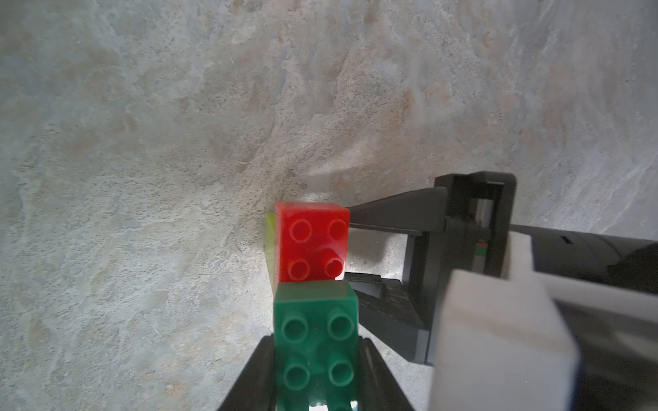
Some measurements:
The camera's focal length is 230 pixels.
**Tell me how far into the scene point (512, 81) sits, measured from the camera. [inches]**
7.5 in

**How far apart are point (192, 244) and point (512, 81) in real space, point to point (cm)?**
27.9 cm

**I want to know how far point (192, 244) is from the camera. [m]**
0.162 m

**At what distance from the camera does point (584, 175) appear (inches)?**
9.1 in

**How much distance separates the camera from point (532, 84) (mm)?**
195 mm

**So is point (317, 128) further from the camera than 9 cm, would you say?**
Yes

